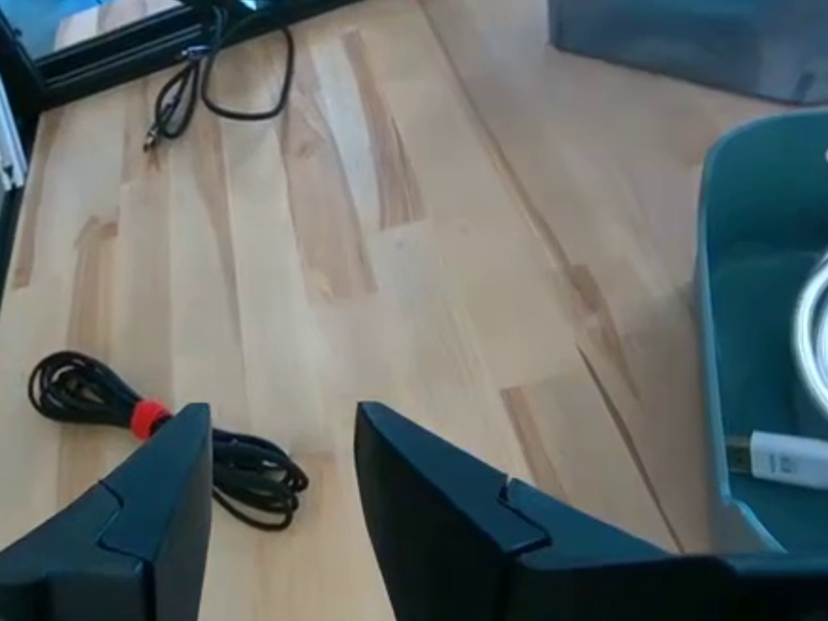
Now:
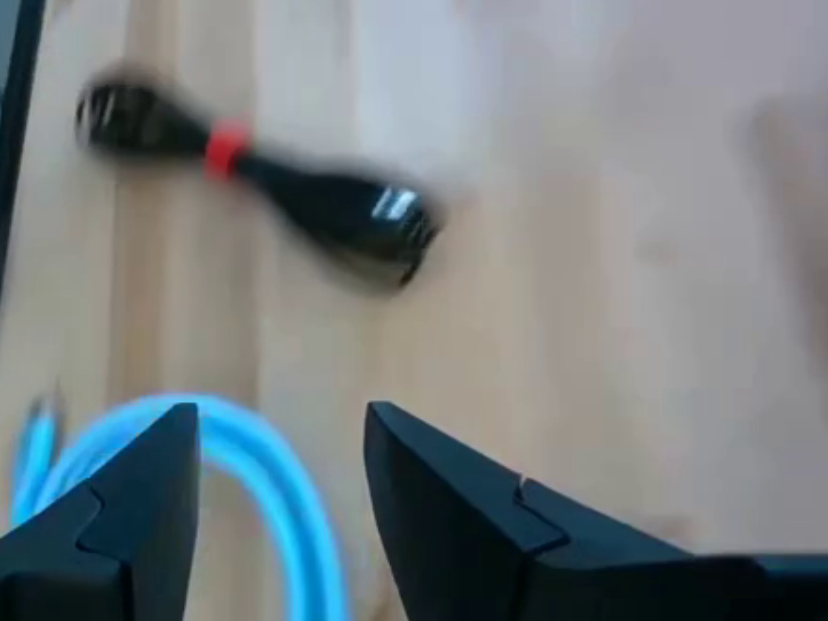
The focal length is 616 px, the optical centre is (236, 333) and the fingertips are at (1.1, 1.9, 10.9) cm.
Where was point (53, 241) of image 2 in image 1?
[4, 490]
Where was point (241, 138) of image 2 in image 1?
[159, 409]
